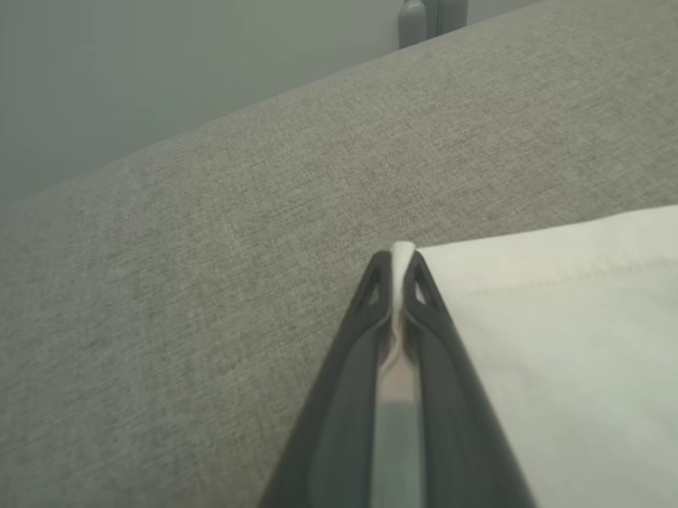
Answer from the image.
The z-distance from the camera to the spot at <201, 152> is 0.166 m.
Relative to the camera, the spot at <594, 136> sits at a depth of 0.122 m.
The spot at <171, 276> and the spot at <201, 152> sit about 0.069 m from each other.
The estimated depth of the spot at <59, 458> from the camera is 0.100 m.
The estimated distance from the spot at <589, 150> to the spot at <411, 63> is 0.101 m.
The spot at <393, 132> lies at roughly 0.145 m from the camera.
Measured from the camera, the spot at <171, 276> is 0.125 m away.
